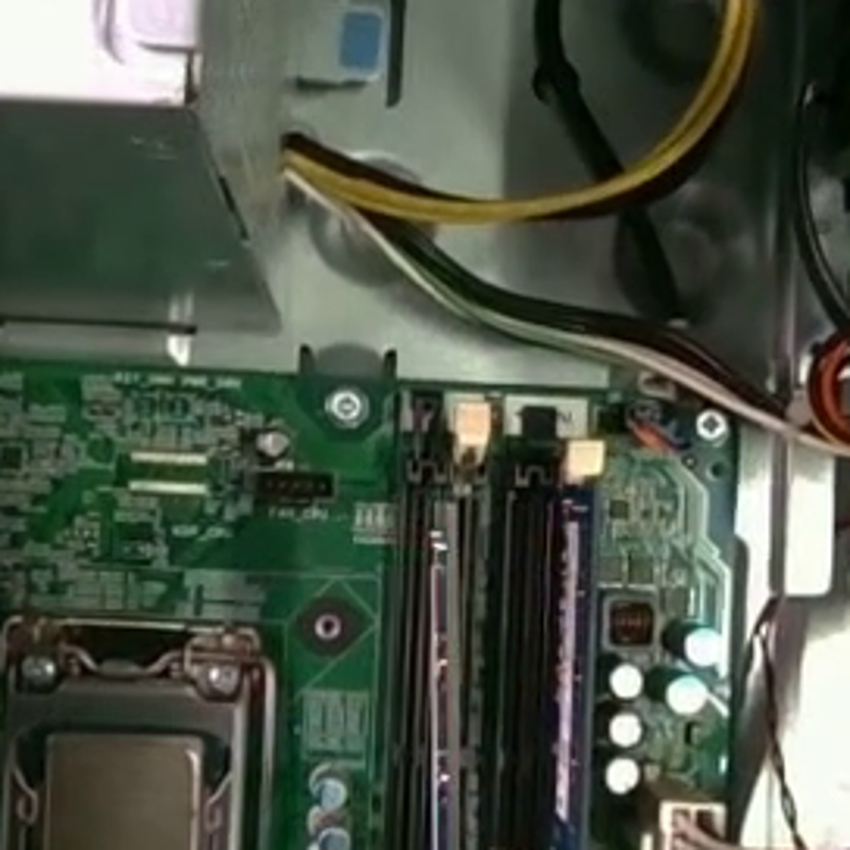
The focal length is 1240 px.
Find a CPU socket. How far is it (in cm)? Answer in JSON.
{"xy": [123, 714], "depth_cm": 23.7}
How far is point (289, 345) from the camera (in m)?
0.26
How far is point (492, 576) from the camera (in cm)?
24.1
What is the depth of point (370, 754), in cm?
24.4
